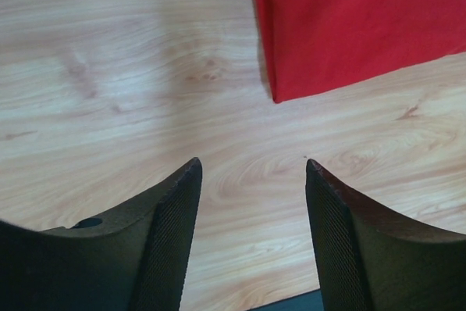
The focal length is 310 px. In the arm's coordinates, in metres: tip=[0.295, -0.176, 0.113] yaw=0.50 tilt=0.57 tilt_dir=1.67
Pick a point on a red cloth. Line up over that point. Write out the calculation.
Red cloth: pixel (353, 10)
Spot straight below the gripper: (222, 110)
Offset right in the image ≈ 0.094 m
Offset up in the image ≈ 0.076 m
Image right, in the arm's axes = (cos(yaw), sin(yaw)) = (cos(0.50), sin(0.50)) = (0.878, 0.479)
Image up, in the arm's axes = (-sin(yaw), cos(yaw)) = (-0.479, 0.878)
Move = offset right · image right + offset up · image up = 0.094 · (0.878, 0.479) + 0.076 · (-0.479, 0.878) = (0.046, 0.112) m
New position = tip + move = (0.295, -0.176) + (0.046, 0.112) = (0.341, -0.064) m
Length of the move = √(0.046² + 0.112²) = 0.121 m
Lined up already (within 0.02 m)? 0.121 ≥ 0.02, so no
